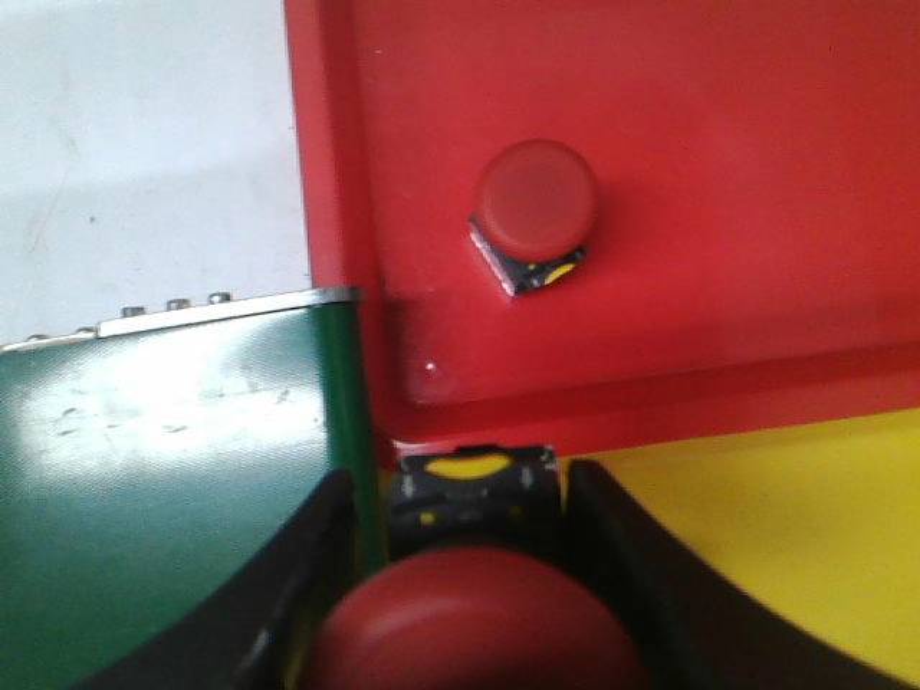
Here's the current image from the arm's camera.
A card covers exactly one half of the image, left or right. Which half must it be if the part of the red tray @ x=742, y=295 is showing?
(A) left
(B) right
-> (A) left
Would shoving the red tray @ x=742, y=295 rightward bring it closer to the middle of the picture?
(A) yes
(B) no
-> (B) no
